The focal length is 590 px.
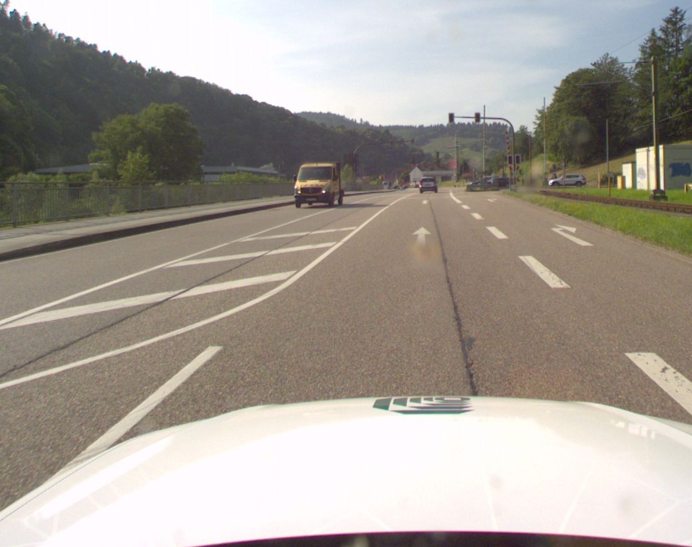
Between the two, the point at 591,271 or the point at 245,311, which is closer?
the point at 245,311

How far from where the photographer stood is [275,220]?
20867mm

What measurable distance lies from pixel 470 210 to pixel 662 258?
44.8 feet

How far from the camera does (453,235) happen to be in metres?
14.0

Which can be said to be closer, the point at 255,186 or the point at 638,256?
the point at 638,256

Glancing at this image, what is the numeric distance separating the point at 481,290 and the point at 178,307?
12.0ft

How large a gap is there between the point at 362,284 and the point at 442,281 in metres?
1.12

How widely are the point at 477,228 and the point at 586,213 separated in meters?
3.54

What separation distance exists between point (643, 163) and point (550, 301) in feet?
124

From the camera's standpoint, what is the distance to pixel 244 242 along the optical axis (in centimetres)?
1395

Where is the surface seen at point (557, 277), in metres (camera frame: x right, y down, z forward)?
(3.01, 0.06, 8.20)

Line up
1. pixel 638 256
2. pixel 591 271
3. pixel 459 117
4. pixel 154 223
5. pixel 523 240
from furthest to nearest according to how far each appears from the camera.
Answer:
pixel 459 117
pixel 154 223
pixel 523 240
pixel 638 256
pixel 591 271

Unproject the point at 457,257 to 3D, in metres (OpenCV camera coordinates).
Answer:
(2.03, -0.28, 10.51)

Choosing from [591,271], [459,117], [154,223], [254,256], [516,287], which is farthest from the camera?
[459,117]

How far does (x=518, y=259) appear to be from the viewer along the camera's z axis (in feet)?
32.7

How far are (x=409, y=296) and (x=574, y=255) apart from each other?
429 centimetres

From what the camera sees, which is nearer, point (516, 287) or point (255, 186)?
point (516, 287)

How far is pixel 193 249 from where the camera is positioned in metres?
12.9

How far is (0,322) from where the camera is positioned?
6764mm

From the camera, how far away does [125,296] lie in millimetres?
7950

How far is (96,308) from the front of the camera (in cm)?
733

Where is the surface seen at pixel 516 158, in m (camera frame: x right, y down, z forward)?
(13.20, -8.62, 43.56)

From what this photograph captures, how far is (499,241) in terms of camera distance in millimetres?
12447
